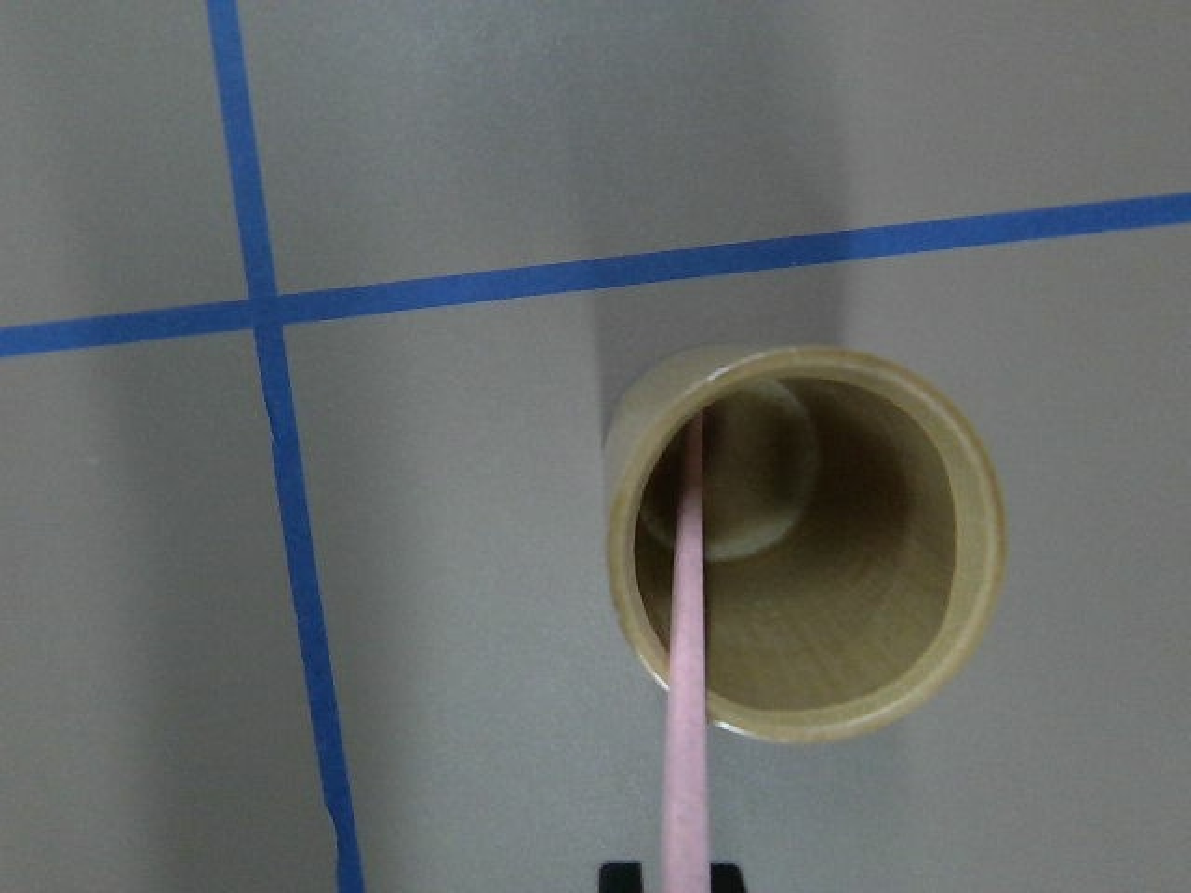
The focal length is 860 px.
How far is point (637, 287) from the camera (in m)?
0.29
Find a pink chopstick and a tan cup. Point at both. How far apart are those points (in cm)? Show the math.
Pink chopstick: pixel (683, 799), depth ≈ 14.4 cm
Tan cup: pixel (853, 519), depth ≈ 25.1 cm
Gap in the image plane ≈ 7.1 cm
Depth gap = 25.1 - 14.4 = 10.7 cm
Distance = √(gap in the image plane² + depth gap²) = √(7.1² + 10.7²) = 12.8 cm
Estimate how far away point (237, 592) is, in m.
0.31
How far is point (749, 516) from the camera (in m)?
0.29
